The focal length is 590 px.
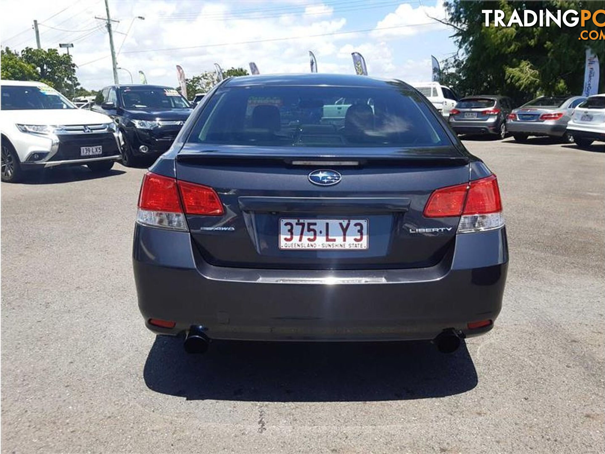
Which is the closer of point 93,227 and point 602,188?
point 93,227

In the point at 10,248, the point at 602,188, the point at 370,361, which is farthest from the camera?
the point at 602,188

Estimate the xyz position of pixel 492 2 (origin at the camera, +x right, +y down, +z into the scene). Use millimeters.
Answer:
(8507, -10037, 26235)

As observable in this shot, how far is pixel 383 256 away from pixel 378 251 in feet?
0.12

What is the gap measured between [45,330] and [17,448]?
1.35 m

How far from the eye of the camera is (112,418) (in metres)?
2.78

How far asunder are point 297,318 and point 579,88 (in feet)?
88.4

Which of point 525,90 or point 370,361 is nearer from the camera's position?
point 370,361

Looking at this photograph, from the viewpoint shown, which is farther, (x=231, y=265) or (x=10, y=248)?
(x=10, y=248)

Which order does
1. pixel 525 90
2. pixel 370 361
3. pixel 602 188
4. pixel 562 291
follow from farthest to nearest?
pixel 525 90, pixel 602 188, pixel 562 291, pixel 370 361

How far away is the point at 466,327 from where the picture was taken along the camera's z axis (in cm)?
282

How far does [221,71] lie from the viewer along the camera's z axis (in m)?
43.4

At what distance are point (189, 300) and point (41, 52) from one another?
205 ft

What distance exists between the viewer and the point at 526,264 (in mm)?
5375

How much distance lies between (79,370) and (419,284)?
6.35ft

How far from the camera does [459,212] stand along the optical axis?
2757mm

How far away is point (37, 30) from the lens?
183 ft

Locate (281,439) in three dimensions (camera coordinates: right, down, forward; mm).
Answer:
(-93, 944, 2610)

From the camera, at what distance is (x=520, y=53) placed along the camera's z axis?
26.3 meters

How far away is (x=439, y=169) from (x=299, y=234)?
2.40ft

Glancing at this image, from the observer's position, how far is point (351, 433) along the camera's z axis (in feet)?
8.75

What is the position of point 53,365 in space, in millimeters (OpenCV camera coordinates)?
(-1404, 779, 3313)

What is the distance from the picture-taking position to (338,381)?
3.15 metres
